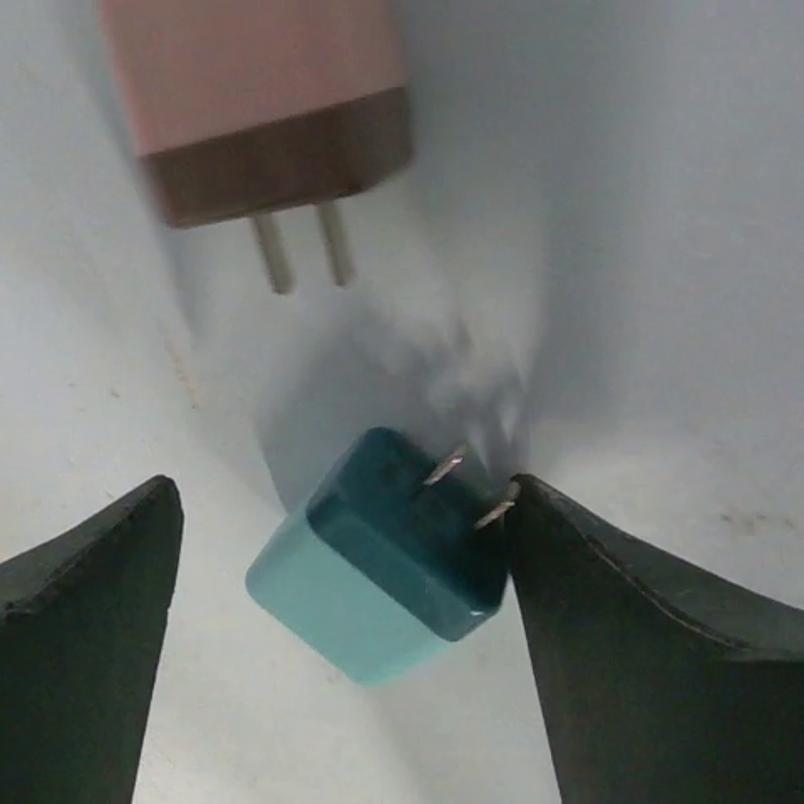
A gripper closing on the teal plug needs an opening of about 4cm.
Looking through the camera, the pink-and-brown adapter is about 10cm away.
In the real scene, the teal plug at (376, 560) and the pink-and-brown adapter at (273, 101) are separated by 8cm, point to point.
